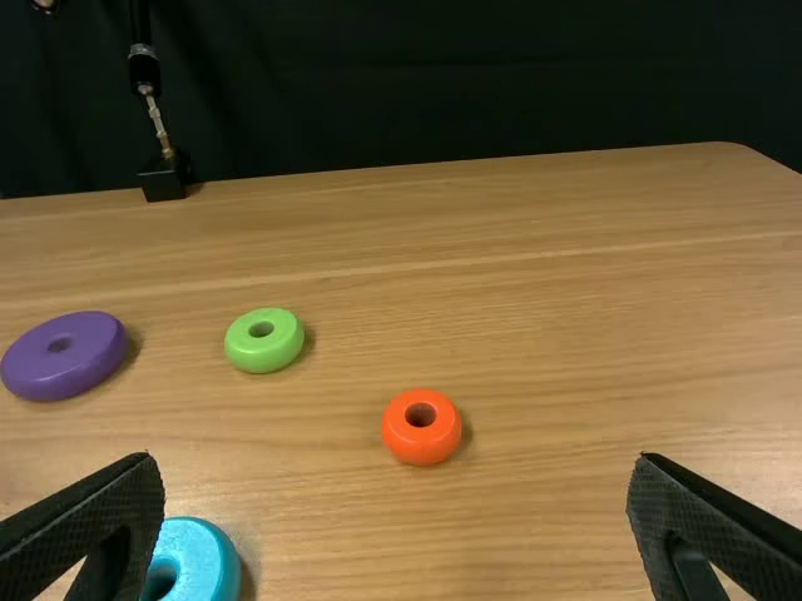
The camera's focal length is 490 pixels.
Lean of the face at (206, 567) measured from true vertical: 90°
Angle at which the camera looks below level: 37°
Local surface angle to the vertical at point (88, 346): 90°
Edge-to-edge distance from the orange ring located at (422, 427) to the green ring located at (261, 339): 84 mm
